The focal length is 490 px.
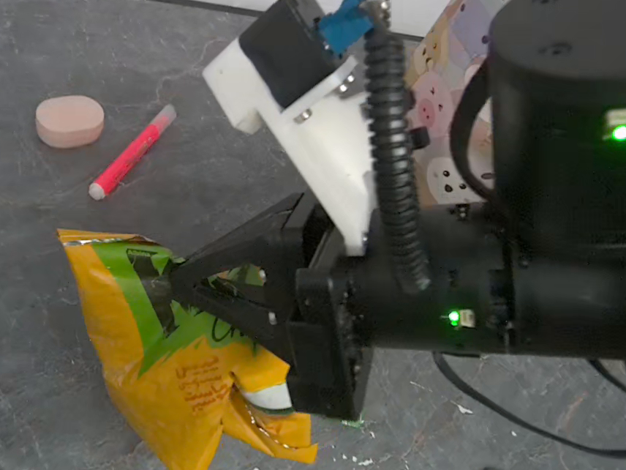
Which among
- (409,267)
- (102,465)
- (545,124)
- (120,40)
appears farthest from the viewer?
(120,40)

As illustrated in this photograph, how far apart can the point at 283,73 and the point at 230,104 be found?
24mm

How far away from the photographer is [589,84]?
121 mm

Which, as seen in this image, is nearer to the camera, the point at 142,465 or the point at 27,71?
the point at 142,465

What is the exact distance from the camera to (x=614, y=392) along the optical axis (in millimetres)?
604

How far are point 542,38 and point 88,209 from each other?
0.370 m

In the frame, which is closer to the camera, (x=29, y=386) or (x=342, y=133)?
(x=342, y=133)

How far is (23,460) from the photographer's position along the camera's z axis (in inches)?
11.74

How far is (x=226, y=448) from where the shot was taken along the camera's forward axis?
0.365 metres

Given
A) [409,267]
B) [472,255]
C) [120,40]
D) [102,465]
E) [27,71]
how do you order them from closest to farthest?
1. [409,267]
2. [472,255]
3. [102,465]
4. [27,71]
5. [120,40]

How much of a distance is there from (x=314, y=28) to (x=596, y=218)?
104mm

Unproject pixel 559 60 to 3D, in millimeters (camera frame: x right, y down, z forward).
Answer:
(59, -40, 127)

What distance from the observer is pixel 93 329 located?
0.253m

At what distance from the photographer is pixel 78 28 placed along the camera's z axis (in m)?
0.498

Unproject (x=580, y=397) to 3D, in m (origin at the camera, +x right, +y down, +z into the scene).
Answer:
(0.277, 0.159, 0.575)

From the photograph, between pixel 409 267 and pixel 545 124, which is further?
pixel 409 267

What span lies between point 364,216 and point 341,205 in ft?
0.033

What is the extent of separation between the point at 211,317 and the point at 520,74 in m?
0.189

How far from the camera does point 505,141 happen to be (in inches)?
5.89

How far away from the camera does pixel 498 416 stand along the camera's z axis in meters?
0.507

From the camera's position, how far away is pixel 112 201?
417 mm

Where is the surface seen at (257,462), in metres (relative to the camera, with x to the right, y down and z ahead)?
(-0.044, 0.158, 0.372)

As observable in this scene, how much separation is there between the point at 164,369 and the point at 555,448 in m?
0.425
